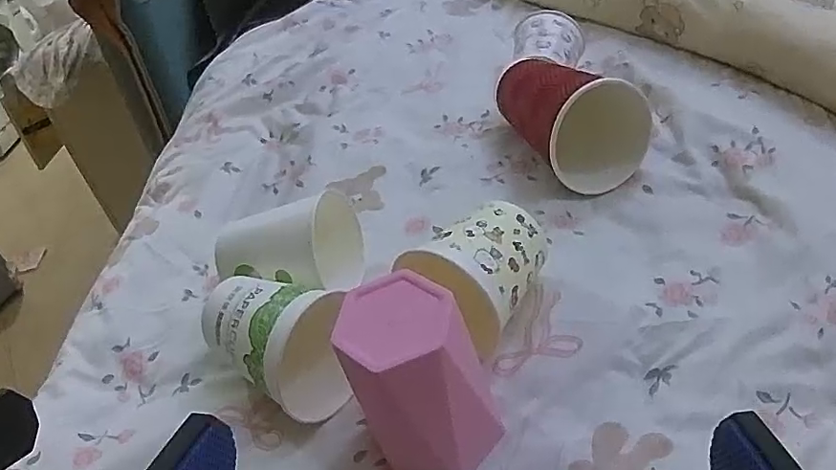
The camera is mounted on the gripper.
[request] If the camera were centred on the small cup located at (275,330) and should pan to centre the red cup located at (588,123), which pan direction would be an error, left or right? Return JSON.
[reply] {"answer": "left"}
[request] If a finger tracing straight across the picture must touch the red cup located at (588,123) before the small cup located at (275,330), does it start from the right or left? Return JSON.
[reply] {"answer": "right"}
